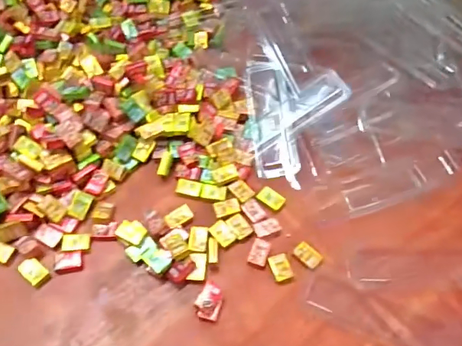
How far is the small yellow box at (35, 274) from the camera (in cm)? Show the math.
Opposite edges: (22, 261), (44, 282)
Actual span ≈ 2.8 cm
Span in pixels = √((44 − 22)² + (282 − 261)²) = 30 px
Focal length ≈ 440 px
Distance = focal length × actual span / span in pixels = 440 × 2.8 / 30 = 41.1 cm
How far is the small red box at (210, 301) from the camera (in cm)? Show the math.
Opposite edges: (212, 282), (199, 318)
Actual span ≈ 3.5 cm
Span in pixels = √((212 − 199)² + (318 − 282)²) = 38 px
Distance = focal length × actual span / span in pixels = 440 × 3.5 / 38 = 40.5 cm
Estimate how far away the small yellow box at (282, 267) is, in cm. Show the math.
Opposite edges: (275, 254), (285, 281)
Actual span ≈ 2.6 cm
Span in pixels = √((285 − 275)² + (281 − 254)²) = 29 px
Distance = focal length × actual span / span in pixels = 440 × 2.6 / 29 = 39.4 cm
